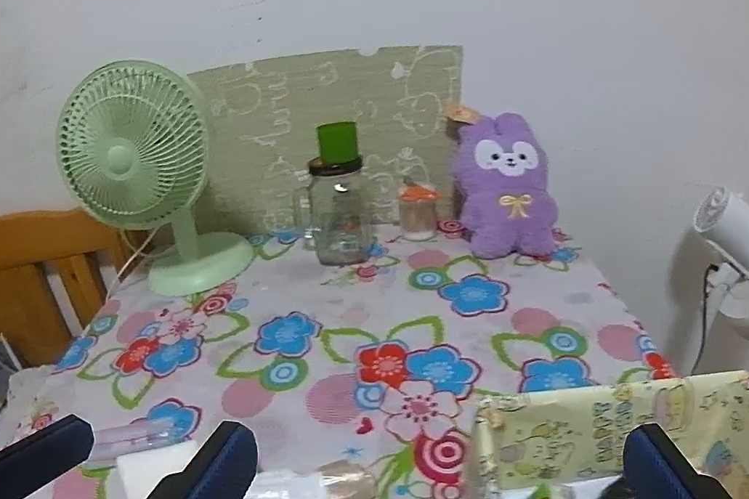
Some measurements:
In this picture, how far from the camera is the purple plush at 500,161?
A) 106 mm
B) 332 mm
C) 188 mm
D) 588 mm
D
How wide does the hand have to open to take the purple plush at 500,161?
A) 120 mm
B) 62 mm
A
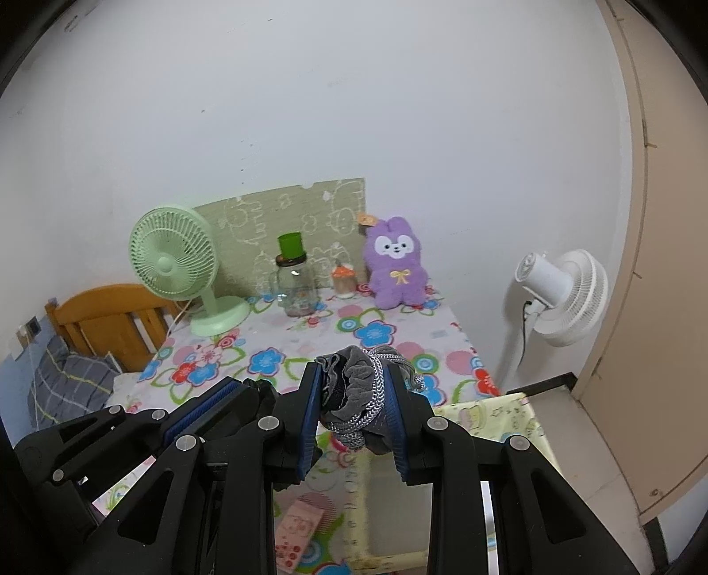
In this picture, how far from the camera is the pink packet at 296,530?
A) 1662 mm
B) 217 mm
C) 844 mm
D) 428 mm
B
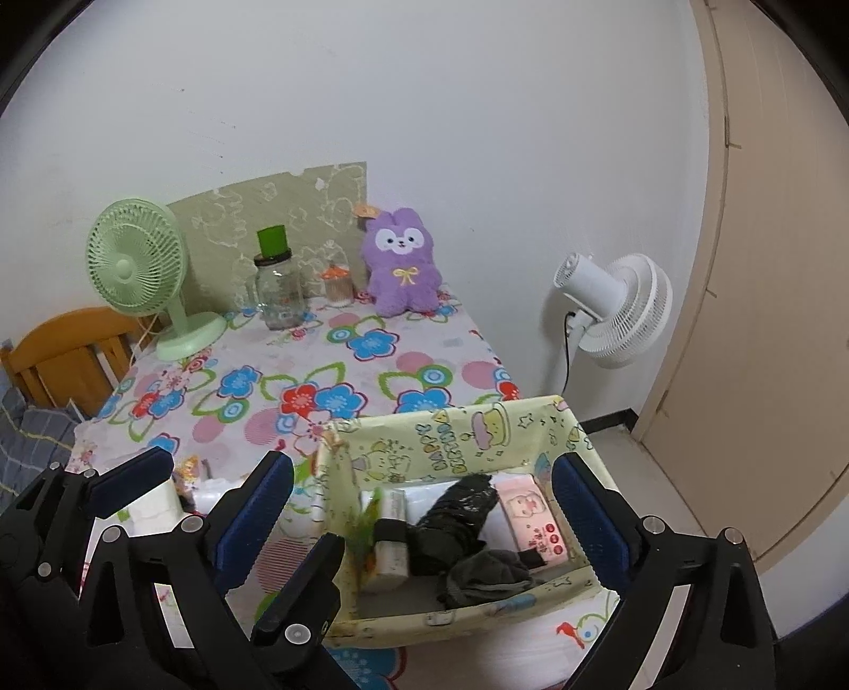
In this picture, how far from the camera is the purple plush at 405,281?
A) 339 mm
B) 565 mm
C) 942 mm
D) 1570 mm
B
